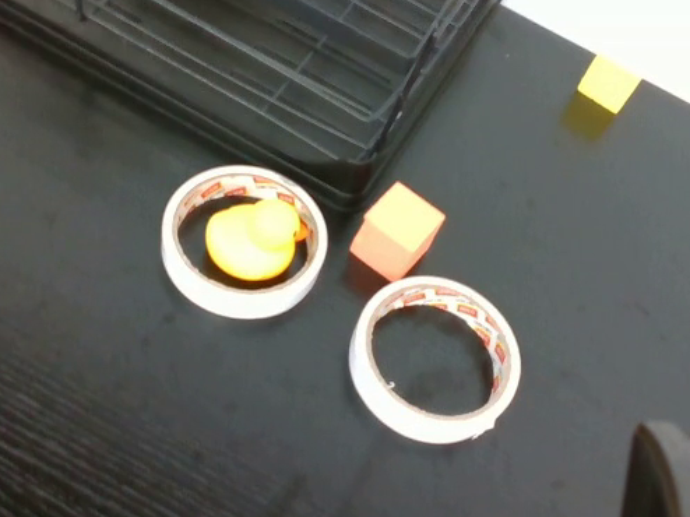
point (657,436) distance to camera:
10.9cm
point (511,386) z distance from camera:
46.6cm
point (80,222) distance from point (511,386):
25.7cm
